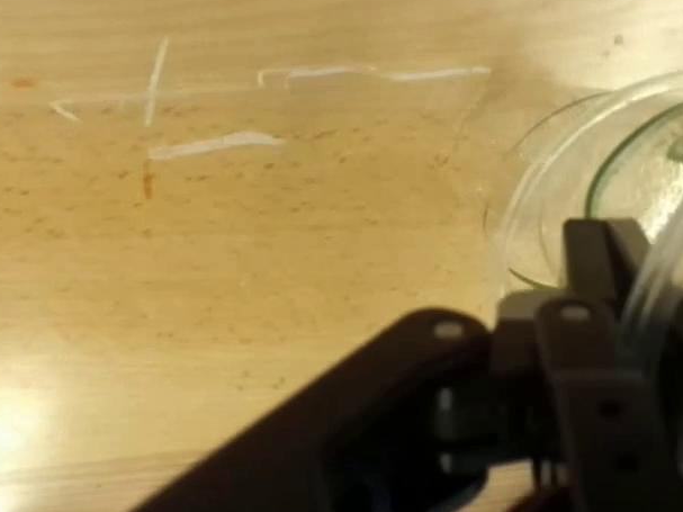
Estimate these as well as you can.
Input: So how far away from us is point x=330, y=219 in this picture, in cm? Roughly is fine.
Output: 29cm
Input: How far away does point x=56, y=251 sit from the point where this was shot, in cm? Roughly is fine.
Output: 28cm
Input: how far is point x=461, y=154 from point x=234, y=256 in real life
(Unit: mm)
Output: 86mm
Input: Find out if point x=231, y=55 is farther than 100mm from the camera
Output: yes
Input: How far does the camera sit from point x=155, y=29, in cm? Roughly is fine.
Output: 26cm
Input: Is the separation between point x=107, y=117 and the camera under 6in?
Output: no
